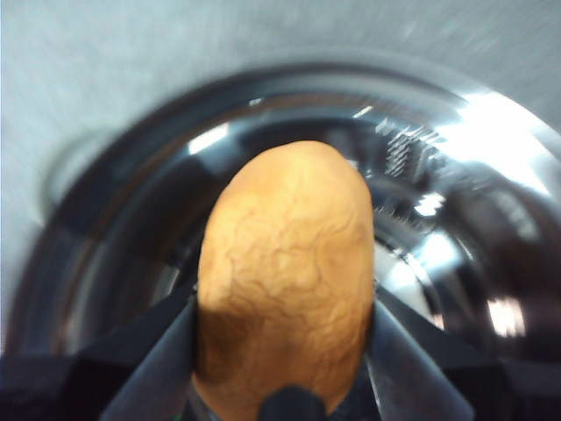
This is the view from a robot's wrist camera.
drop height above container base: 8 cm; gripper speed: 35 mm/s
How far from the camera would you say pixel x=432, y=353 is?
8.6 centimeters.

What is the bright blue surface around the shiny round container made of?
The surface is grey, not bright blue; its material is unclear.

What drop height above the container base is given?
The drop height above the container base is given as 8 cm.

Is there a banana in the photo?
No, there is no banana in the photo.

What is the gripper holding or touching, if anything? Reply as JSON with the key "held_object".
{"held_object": "orange-brown potato-like object"}

